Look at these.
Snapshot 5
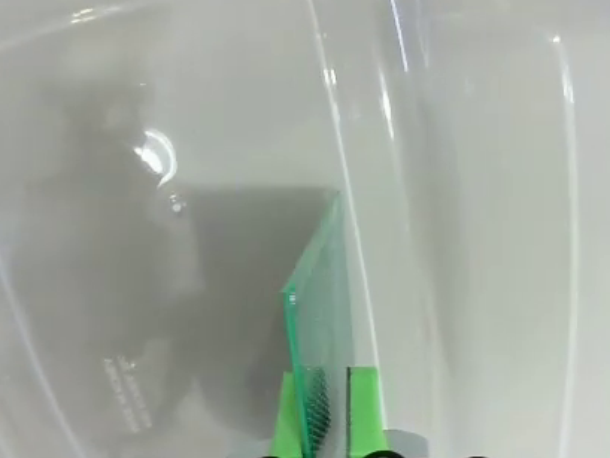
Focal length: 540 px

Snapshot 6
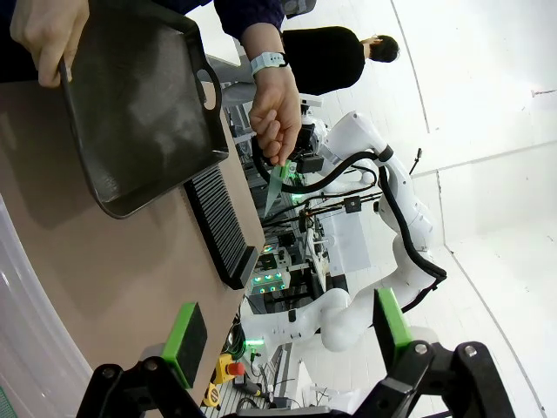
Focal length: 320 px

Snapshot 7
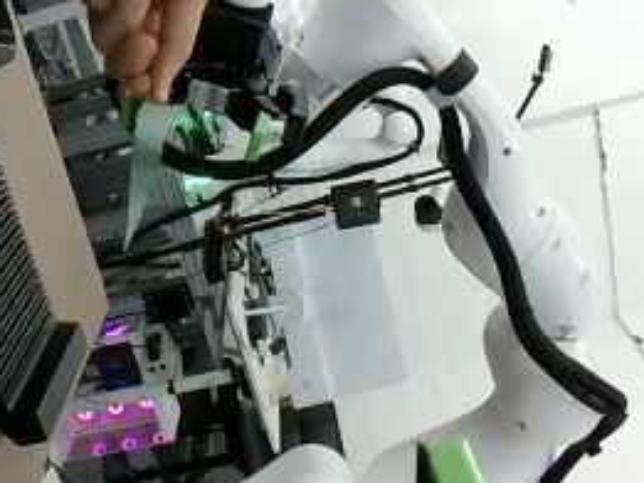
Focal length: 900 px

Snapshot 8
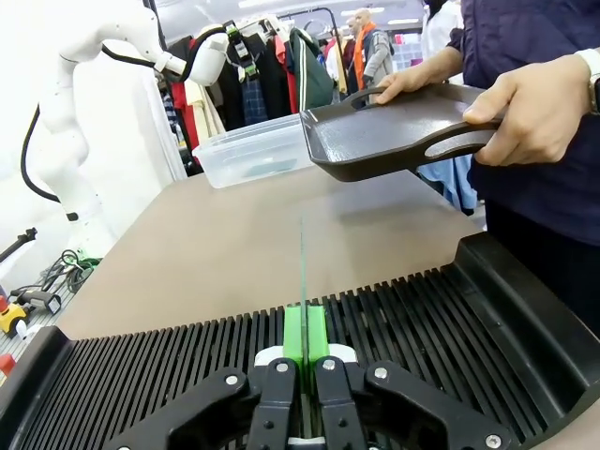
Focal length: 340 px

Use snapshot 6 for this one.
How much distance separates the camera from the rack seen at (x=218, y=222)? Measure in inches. 29.7 inches.
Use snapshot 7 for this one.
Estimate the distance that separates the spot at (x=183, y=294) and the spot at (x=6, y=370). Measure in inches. 81.2 inches.
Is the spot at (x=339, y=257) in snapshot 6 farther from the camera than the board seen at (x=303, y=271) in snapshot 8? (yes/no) Yes.
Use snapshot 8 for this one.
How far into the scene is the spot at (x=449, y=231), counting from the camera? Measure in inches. 14.7 inches.
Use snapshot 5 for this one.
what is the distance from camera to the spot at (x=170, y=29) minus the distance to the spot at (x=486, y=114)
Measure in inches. -1.9 inches.
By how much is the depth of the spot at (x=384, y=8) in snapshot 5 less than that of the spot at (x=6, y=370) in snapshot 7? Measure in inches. 21.3 inches.
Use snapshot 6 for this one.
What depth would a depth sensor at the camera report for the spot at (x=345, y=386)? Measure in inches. 113.7 inches.
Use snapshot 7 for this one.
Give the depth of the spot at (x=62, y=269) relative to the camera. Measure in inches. 37.7 inches.
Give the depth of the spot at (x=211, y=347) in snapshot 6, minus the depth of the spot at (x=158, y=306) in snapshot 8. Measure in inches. 9.0 inches.
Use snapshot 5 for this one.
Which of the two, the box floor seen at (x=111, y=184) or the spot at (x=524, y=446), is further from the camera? The spot at (x=524, y=446).
